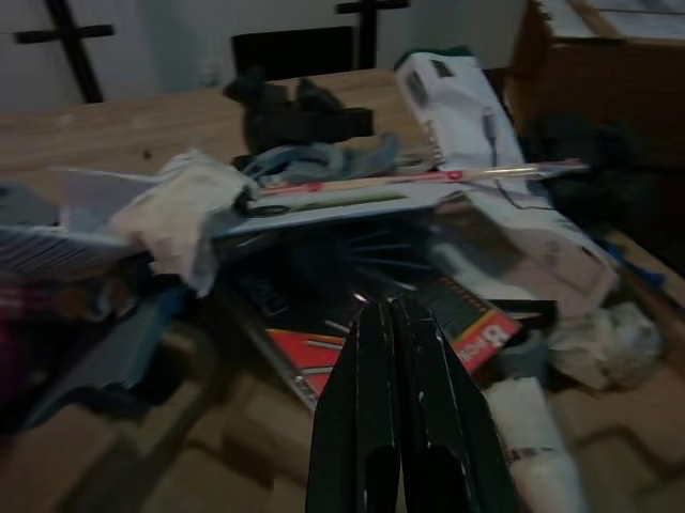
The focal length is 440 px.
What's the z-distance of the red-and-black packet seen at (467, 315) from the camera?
~21.1 cm.
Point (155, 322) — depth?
~19.3 cm.
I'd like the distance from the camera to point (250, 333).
~19.8 cm.
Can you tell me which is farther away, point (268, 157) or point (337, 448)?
Point (268, 157).
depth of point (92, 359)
~18.3 cm.
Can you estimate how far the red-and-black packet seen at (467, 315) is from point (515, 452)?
~6.2 cm.
